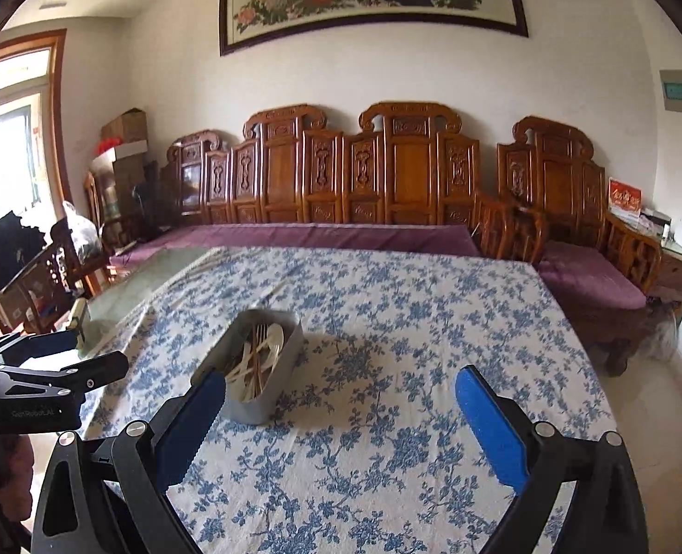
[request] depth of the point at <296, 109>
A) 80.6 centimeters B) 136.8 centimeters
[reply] B)
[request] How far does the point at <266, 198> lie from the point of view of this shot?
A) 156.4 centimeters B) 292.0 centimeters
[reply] A)
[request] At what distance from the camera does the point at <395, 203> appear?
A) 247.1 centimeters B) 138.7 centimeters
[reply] B)
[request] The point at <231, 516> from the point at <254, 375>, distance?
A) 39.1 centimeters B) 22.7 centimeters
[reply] B)
